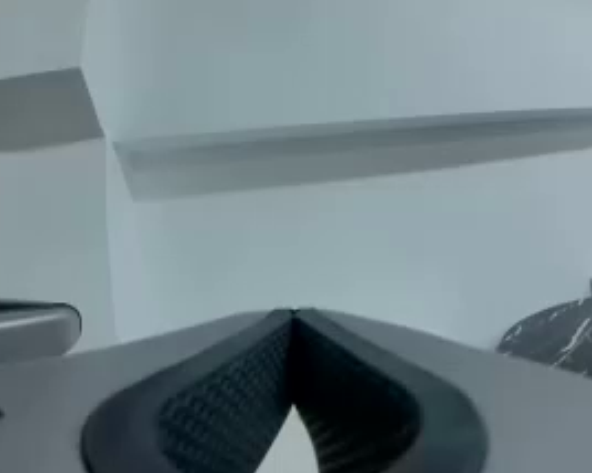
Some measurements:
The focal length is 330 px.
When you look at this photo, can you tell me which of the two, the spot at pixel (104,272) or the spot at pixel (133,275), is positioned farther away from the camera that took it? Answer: The spot at pixel (133,275).
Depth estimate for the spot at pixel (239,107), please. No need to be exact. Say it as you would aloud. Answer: Eighty-six centimetres.
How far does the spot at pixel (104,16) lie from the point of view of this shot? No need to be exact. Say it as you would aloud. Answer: Seventy-two centimetres.
